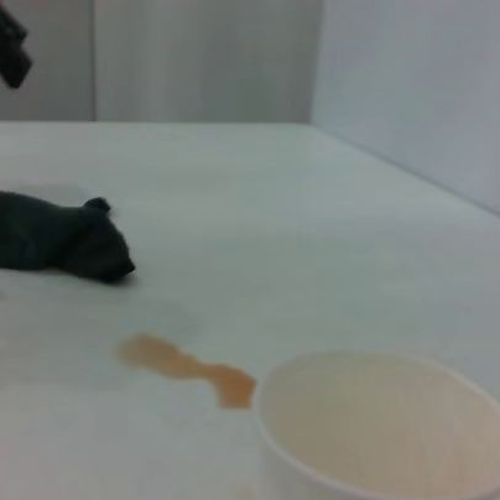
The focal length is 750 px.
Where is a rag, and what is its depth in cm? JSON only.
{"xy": [26, 235], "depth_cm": 43.4}
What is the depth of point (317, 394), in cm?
23.9
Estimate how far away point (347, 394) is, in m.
0.241
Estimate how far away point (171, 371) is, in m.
0.366
